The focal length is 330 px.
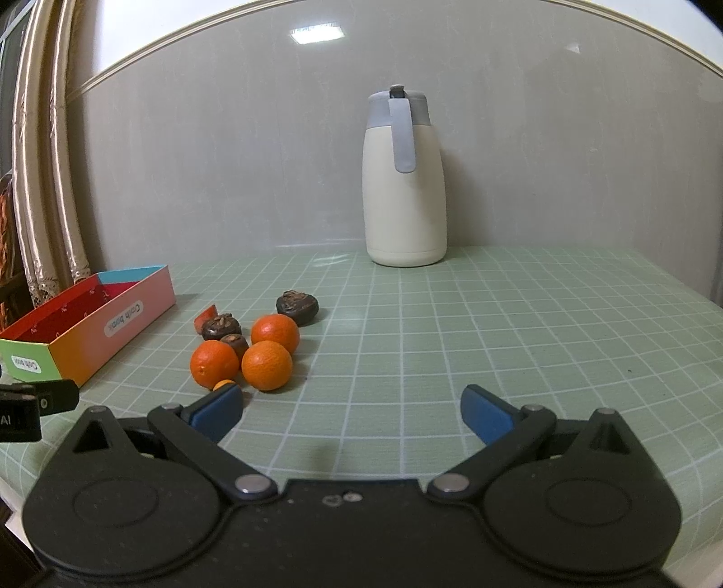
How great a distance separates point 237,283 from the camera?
0.51 meters

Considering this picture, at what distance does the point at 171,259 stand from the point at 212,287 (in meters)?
0.31

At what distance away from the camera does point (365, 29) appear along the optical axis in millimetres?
469

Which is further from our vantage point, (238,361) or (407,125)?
(407,125)

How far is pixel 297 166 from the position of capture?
59.5cm

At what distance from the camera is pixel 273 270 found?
1.811 ft

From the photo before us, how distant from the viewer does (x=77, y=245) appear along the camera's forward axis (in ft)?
2.19

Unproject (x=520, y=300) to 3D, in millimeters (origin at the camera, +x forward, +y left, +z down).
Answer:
(364, -198, -9)

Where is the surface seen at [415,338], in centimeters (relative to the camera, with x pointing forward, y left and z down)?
(30.9, -5.8, 2.9)

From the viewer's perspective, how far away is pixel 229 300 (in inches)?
17.60

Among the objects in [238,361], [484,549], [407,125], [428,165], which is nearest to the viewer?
[484,549]

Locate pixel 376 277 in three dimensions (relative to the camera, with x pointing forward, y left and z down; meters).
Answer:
(0.474, -0.033, -0.041)

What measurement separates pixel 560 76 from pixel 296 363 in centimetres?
68.4

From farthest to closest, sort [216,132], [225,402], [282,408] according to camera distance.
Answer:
[216,132] > [282,408] > [225,402]

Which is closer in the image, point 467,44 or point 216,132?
point 467,44

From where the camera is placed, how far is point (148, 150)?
2.018 ft

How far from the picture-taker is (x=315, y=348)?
311 millimetres

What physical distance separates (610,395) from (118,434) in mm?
283

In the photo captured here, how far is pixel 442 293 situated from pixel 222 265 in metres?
0.43

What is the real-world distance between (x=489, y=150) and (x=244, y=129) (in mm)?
471

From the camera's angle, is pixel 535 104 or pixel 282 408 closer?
pixel 282 408

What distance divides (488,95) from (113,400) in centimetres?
70.6

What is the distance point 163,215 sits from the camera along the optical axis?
0.67 m
